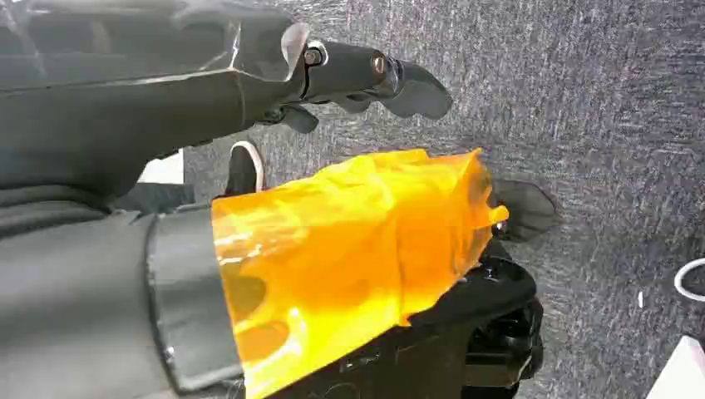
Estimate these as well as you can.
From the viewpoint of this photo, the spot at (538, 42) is 53 centimeters away.
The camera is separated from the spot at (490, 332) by 22 centimeters.
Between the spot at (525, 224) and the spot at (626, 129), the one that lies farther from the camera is the spot at (525, 224).
